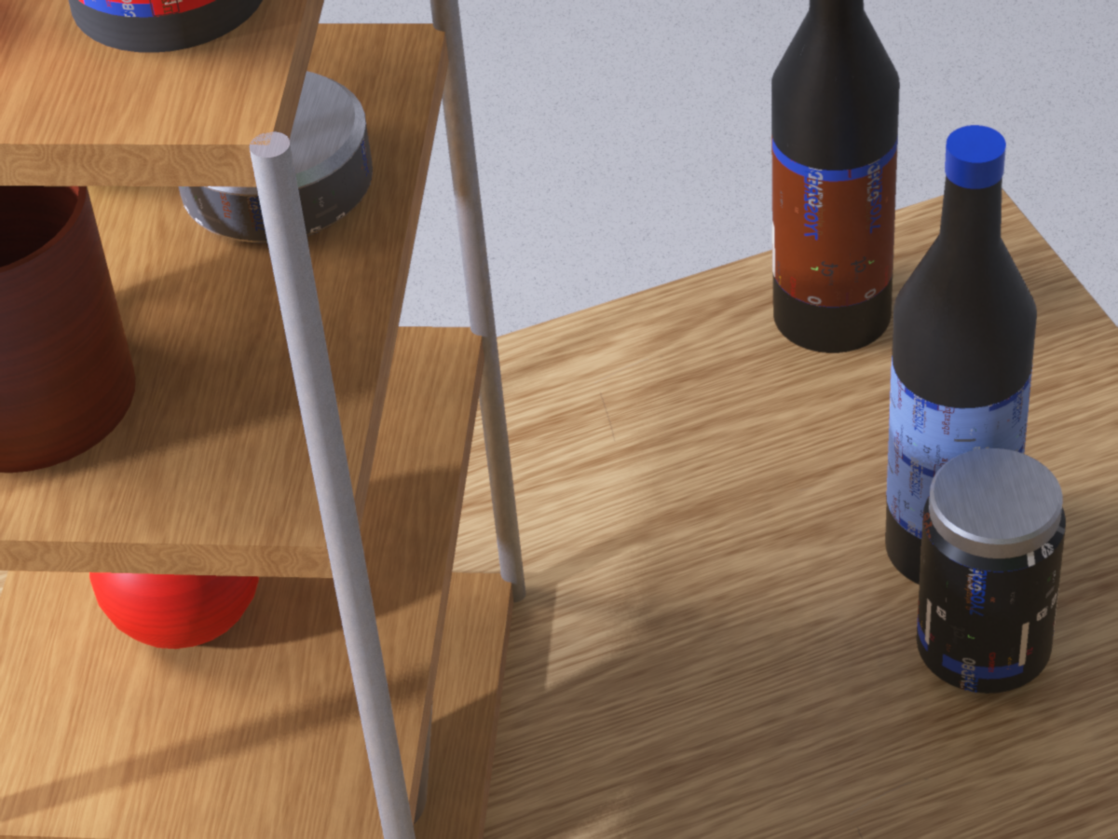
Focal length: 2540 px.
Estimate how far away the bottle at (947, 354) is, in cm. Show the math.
Physical span ≈ 7.4 cm
Edge pixels: (892, 352), (1032, 358)
Apparent span = √((1032 - 892)² + (358 - 352)²) = 140 px
Distance from the camera = focal length · physical span / apparent span = 2540 · 7.4 / 140 = 134.3 cm
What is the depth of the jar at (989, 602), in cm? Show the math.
Physical span ≈ 14.0 cm
Edge pixels: (984, 693), (998, 449)
Apparent span = √((998 - 984)² + (693 - 449)²) = 244 px
Distance from the camera = focal length · physical span / apparent span = 2540 · 14.0 / 244 = 145.7 cm
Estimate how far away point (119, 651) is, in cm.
119.7
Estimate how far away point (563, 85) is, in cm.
294.5
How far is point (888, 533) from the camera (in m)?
1.479
